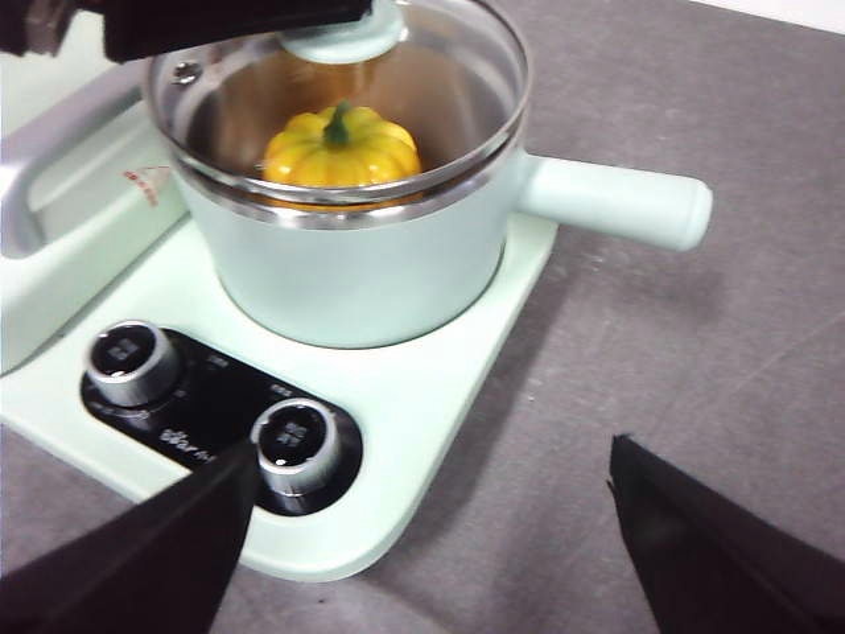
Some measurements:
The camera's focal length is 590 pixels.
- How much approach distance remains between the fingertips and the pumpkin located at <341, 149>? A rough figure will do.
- About 19 cm, forward only.
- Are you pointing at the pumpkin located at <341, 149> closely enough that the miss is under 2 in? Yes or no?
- no
